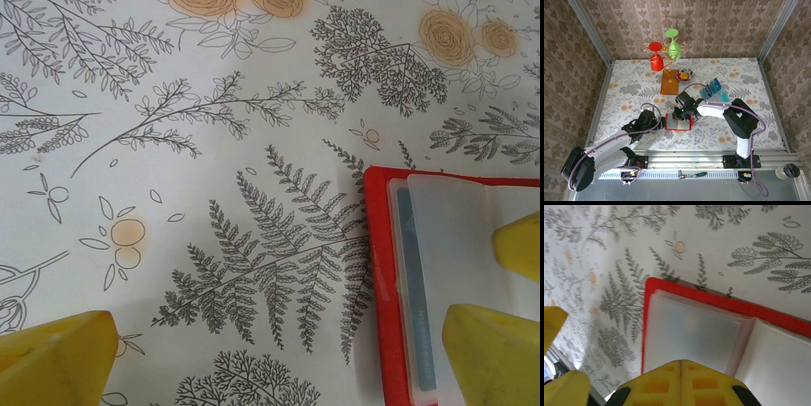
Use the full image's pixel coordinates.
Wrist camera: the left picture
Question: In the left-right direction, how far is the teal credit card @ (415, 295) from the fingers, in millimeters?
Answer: right: 61 millimeters

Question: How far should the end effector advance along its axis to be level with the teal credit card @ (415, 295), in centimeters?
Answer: around 4.3 centimeters

